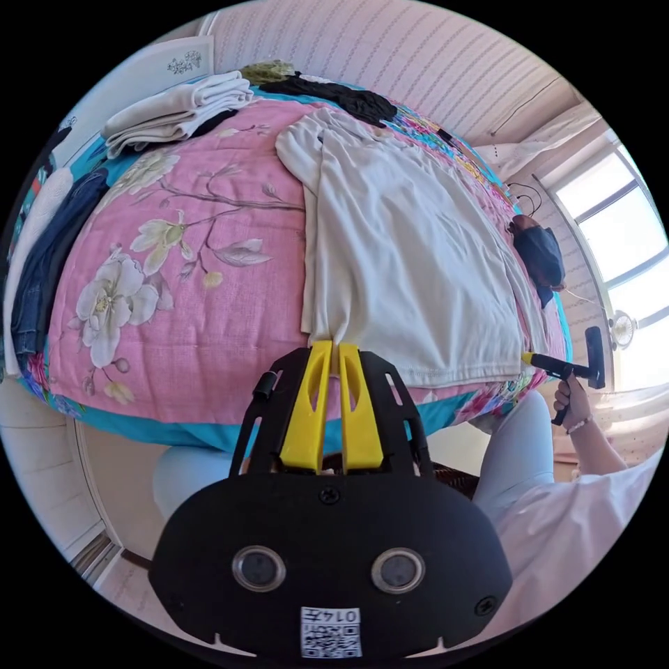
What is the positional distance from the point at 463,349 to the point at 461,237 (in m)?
0.265

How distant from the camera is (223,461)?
7.79 inches

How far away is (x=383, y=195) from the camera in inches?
10.79

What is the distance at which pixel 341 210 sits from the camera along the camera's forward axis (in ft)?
0.731

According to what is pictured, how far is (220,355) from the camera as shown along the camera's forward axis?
0.564 ft

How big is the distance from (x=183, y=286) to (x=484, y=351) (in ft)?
1.488

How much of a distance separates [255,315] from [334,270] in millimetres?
99

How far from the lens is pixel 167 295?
156mm

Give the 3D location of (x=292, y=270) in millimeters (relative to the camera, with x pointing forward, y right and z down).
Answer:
(210, -49, -80)

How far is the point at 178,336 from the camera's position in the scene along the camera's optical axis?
0.158m

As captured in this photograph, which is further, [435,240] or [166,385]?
[435,240]

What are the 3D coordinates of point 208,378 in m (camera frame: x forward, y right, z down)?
(0.167, -0.125, 0.036)

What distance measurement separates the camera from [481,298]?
1.006ft

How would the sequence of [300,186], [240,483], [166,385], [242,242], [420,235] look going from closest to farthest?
1. [240,483]
2. [166,385]
3. [242,242]
4. [300,186]
5. [420,235]

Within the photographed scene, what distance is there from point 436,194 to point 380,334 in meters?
0.433

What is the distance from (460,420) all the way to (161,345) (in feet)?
1.666

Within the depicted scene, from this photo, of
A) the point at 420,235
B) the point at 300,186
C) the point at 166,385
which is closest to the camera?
the point at 166,385

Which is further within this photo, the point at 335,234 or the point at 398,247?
the point at 398,247

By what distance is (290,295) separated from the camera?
0.203 meters

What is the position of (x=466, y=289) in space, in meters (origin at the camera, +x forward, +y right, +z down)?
(0.292, 0.229, -0.091)

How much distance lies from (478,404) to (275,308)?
16.64 inches

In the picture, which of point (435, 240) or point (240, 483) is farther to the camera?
point (435, 240)

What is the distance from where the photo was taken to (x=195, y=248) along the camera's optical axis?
0.173 metres
